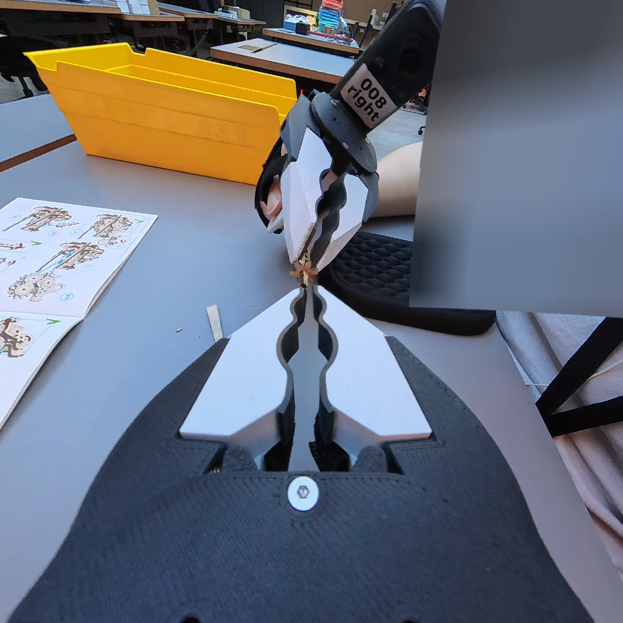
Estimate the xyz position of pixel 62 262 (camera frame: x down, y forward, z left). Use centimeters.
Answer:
(-4.4, 23.1, 22.0)

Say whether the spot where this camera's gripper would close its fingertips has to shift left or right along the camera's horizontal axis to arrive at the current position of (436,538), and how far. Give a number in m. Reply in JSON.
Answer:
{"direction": "right", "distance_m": 0.022}

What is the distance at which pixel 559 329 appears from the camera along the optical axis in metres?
0.213

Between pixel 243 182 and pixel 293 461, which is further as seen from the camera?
pixel 243 182

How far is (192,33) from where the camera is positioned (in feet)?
10.833

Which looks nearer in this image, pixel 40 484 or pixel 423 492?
pixel 423 492

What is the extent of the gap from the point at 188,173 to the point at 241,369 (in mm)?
404

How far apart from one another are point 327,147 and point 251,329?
6.53 inches

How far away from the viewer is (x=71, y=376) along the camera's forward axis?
17.1 centimetres

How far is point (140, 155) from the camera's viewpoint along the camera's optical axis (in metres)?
0.364

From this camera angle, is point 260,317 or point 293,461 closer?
point 260,317

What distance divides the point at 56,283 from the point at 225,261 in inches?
5.29

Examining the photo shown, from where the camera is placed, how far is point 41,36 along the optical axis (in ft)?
4.995

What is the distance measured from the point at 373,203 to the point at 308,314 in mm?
108

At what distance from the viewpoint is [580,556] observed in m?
0.150

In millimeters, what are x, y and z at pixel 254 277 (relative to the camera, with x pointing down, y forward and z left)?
(-33, 260, 56)

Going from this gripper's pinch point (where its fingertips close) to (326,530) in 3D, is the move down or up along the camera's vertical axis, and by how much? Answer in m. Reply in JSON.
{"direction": "down", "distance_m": 0.052}

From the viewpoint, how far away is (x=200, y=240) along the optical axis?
284mm

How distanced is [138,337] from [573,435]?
0.343m

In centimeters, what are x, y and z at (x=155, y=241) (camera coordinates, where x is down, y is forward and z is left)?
(-7.3, 27.3, 16.3)

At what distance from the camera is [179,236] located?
0.932 feet

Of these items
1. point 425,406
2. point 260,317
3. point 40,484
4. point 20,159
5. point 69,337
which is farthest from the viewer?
point 20,159

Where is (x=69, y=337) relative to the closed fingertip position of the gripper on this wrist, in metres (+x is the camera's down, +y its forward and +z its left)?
(0.033, 0.036, 0.174)

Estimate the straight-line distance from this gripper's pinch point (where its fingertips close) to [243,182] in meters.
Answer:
0.311

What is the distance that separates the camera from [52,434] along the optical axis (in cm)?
14.8

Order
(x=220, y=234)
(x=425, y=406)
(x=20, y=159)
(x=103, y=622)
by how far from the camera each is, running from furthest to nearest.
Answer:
(x=20, y=159)
(x=220, y=234)
(x=425, y=406)
(x=103, y=622)

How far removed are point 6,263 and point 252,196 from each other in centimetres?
25.9
